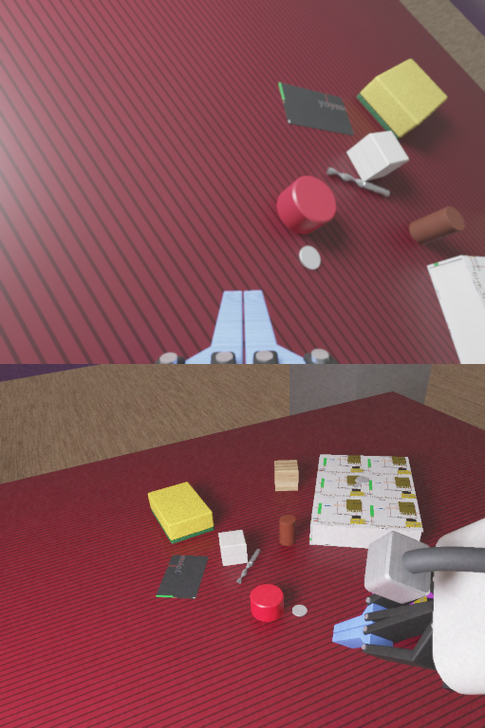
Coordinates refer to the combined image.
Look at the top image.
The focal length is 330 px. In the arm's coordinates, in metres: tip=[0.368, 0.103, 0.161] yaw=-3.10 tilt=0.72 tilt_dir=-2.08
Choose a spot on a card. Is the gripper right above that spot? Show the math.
Card: at (314, 110)
Where the gripper would land if lowered vertically: (195, 333)
Error right in the image ≈ 0.120 m
Error up in the image ≈ 0.217 m
Image right, in the arm's axes = (cos(yaw), sin(yaw)) = (cos(-3.10), sin(-3.10)) = (-0.999, -0.042)
Image up, in the arm's axes = (-sin(yaw), cos(yaw)) = (0.042, -0.999)
Move = error right · image right + error up · image up = 0.120 · (-0.999, -0.042) + 0.217 · (0.042, -0.999) = (-0.111, -0.222) m
Target = tip + move = (0.368, 0.103) + (-0.111, -0.222) = (0.257, -0.119) m
Distance to move = √((-0.111)² + (-0.222)²) = 0.248 m
Lined up (within 0.02 m)? 0.248 ≥ 0.02, so no
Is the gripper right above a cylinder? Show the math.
Cylinder: at (306, 205)
Where the gripper would land if lowered vertically: (195, 333)
Error right in the image ≈ 0.074 m
Error up in the image ≈ 0.086 m
Image right, in the arm's axes = (cos(yaw), sin(yaw)) = (cos(-3.10), sin(-3.10)) = (-0.999, -0.042)
Image up, in the arm's axes = (-sin(yaw), cos(yaw)) = (0.042, -0.999)
Move = error right · image right + error up · image up = 0.074 · (-0.999, -0.042) + 0.086 · (0.042, -0.999) = (-0.070, -0.089) m
Target = tip + move = (0.368, 0.103) + (-0.070, -0.089) = (0.298, 0.014) m
Distance to move = √((-0.070)² + (-0.089)²) = 0.113 m
Lined up (within 0.02 m)? 0.113 ≥ 0.02, so no
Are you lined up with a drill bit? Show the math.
Drill bit: at (359, 183)
Where the gripper would land if lowered vertically: (195, 333)
Error right in the image ≈ 0.156 m
Error up in the image ≈ 0.134 m
Image right, in the arm's axes = (cos(yaw), sin(yaw)) = (cos(-3.10), sin(-3.10)) = (-0.999, -0.042)
Image up, in the arm's axes = (-sin(yaw), cos(yaw)) = (0.042, -0.999)
Move = error right · image right + error up · image up = 0.156 · (-0.999, -0.042) + 0.134 · (0.042, -0.999) = (-0.150, -0.140) m
Target = tip + move = (0.368, 0.103) + (-0.150, -0.140) = (0.218, -0.037) m
Distance to move = √((-0.150)² + (-0.140)²) = 0.205 m
Lined up (within 0.02 m)? 0.205 ≥ 0.02, so no
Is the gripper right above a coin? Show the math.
Coin: at (309, 258)
Where the gripper would land if lowered vertically: (195, 333)
Error right in the image ≈ 0.088 m
Error up in the image ≈ 0.054 m
Image right, in the arm's axes = (cos(yaw), sin(yaw)) = (cos(-3.10), sin(-3.10)) = (-0.999, -0.042)
Image up, in the arm's axes = (-sin(yaw), cos(yaw)) = (0.042, -0.999)
Move = error right · image right + error up · image up = 0.088 · (-0.999, -0.042) + 0.054 · (0.042, -0.999) = (-0.086, -0.058) m
Target = tip + move = (0.368, 0.103) + (-0.086, -0.058) = (0.282, 0.045) m
Distance to move = √((-0.086)² + (-0.058)²) = 0.104 m
Lined up (within 0.02 m)? 0.104 ≥ 0.02, so no
